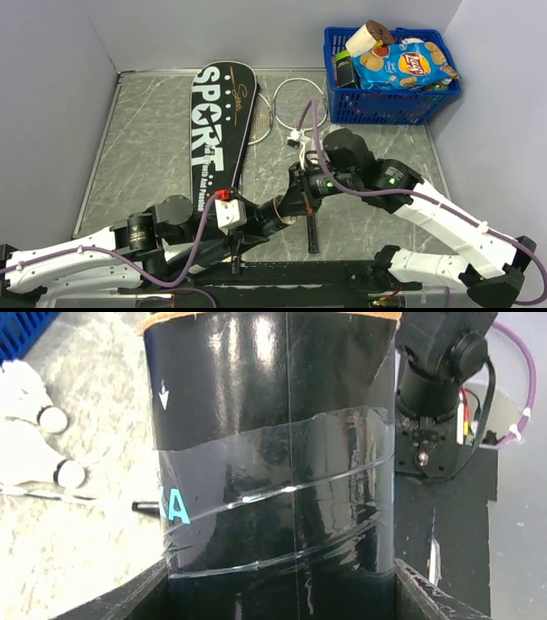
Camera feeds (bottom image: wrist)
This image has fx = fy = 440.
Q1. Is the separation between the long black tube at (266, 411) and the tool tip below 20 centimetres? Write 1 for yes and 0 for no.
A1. 1

